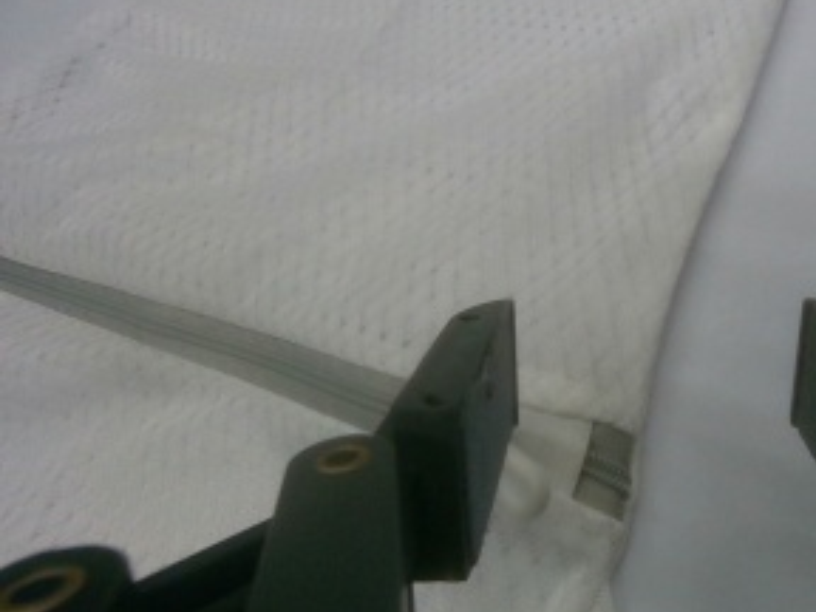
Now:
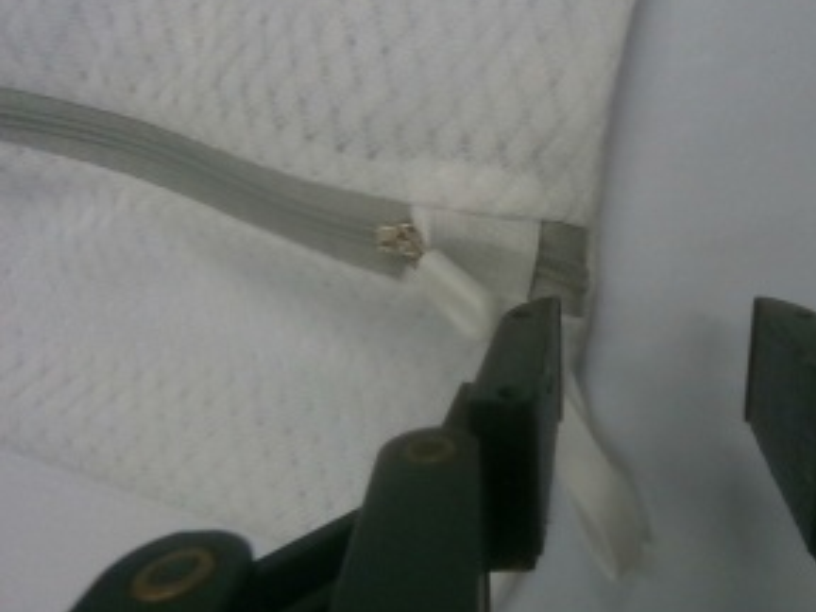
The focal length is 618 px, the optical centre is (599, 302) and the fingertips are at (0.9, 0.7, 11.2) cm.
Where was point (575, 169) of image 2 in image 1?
[626, 382]
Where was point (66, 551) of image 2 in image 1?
out of view
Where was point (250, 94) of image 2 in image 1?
[367, 313]
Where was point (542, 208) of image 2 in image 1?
[595, 410]
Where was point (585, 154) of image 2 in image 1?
[636, 371]
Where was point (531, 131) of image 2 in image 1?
[591, 347]
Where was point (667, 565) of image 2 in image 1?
out of view
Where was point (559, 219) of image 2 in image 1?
[609, 422]
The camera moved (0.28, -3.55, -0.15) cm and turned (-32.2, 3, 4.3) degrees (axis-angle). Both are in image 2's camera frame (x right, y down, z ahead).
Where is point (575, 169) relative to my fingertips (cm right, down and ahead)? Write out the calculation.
Match in image 1: (626, 382)
Lens distortion: small
Corrected for the turn = (626, 382) rotated by (32.2, -3, -4.3) degrees = (586, 15)
Disparity in y = 15 - 169 = -154 px
Pixels from centre = 15 - 302 = -287 px
Depth = (focal length · move down - pixels from centre · move ahead) / disparity = (618 · (-3.55) - (-287) · (-0.15)) / (-154) = (-2193.9 - 43.05) / (-154) = -2236.95 / (-154) = 14.5 cm
Right of the camera = (x - centre x) · depth / focal length = (575 - 599) · 14.5 / 618 = -0.6 cm
Down from the camera = (y - centre y) · depth / focal length = (169 - 302) · 14.5 / 618 = -3.1 cm
Offset = (right, down, depth) - fingertips = (-0.6, -3.1, 14.5) - (0.9, 0.7, 11.2) = (-1.5, -3.8, 3.3) cm
Between the fingers? no
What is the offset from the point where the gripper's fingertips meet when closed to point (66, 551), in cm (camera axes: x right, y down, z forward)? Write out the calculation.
Match in image 1: out of view, so can't triangulate
Depth by eye ≈ 16.2 cm
Right of the camera = (x - centre x) · depth / focal length = (66 - 599) · 16.2 / 618 = -14.0 cm
Down from the camera = (y - centre y) · depth / focal length = (551 - 302) · 16.2 / 618 = 6.5 cm
Offset = (right, down, depth) - fingertips = (-14.0, 6.5, 16.2) - (0.9, 0.7, 11.2) = (-14.9, 5.8, 5.0) cm
Between the fingers? no
